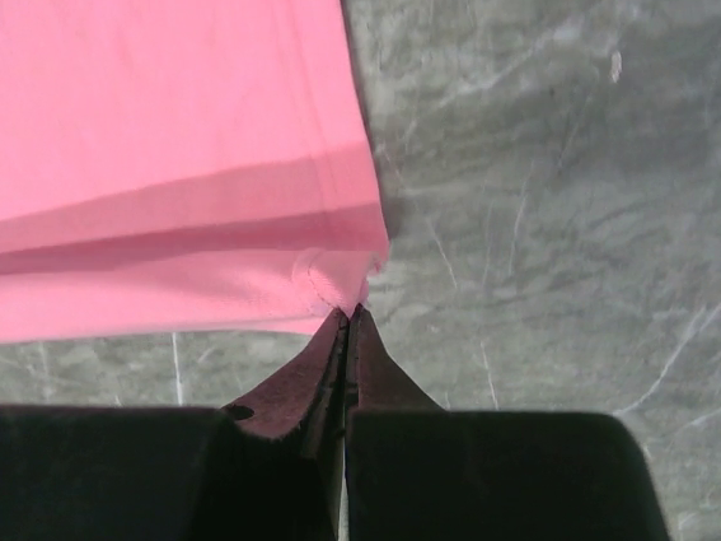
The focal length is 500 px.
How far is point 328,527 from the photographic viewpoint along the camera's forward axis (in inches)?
2.70

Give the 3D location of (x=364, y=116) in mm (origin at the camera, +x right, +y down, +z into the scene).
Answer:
(1, -57, 184)

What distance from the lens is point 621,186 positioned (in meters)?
0.183

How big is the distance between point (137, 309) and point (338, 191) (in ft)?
0.380

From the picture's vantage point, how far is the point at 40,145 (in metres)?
0.207

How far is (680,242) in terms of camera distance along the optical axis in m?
0.191

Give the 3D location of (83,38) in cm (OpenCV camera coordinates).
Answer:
(-10.3, -8.6, 18.3)

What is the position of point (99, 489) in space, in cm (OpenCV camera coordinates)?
(-1.6, 1.4, 3.1)

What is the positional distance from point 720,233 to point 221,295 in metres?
0.204

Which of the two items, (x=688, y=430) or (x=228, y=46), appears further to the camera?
(x=688, y=430)

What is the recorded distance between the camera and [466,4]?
16.0 cm

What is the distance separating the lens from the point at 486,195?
19.3 cm

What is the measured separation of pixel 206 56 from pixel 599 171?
150 millimetres

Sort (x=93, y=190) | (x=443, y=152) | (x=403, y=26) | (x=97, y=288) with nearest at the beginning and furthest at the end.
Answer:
(x=403, y=26), (x=443, y=152), (x=93, y=190), (x=97, y=288)

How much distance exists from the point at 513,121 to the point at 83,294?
0.679 ft

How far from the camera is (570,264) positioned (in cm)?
20.2

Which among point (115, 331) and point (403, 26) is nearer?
point (403, 26)

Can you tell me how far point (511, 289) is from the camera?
0.697 ft

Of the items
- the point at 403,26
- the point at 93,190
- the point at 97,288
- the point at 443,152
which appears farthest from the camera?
the point at 97,288

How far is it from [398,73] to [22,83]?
0.485 ft

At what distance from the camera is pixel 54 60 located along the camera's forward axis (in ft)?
0.618

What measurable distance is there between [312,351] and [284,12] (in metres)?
0.124

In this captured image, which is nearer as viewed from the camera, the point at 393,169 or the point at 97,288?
the point at 393,169
